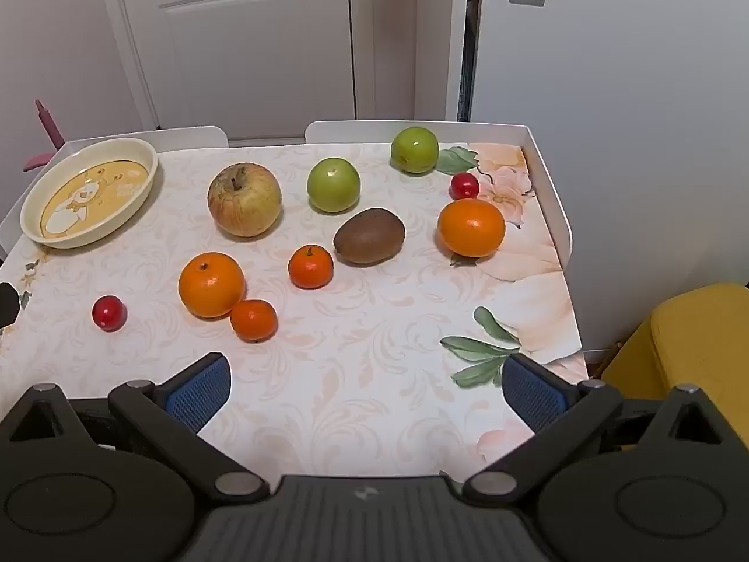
Spin the picture a full turn in its own plane. Which side of the kiwi is the orange near column 210, row 286 on then, left or right?
=> left
If the kiwi is towed to the left on screen, is it being pulled toward the orange near column 210, row 286?
=> yes
